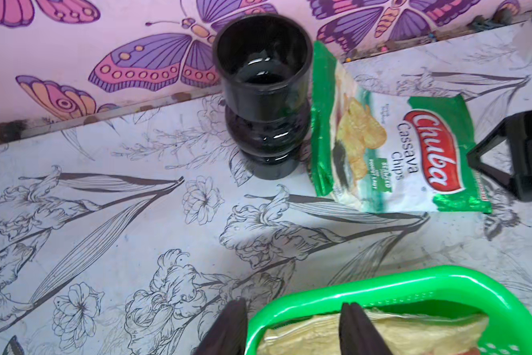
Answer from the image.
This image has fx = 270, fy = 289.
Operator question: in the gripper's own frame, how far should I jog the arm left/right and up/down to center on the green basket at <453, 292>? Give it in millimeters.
Aligning the claw with the green basket at <453, 292> in the gripper's own frame takes 140 mm right and 115 mm down.
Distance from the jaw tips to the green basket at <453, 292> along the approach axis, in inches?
It's 4.0 in.
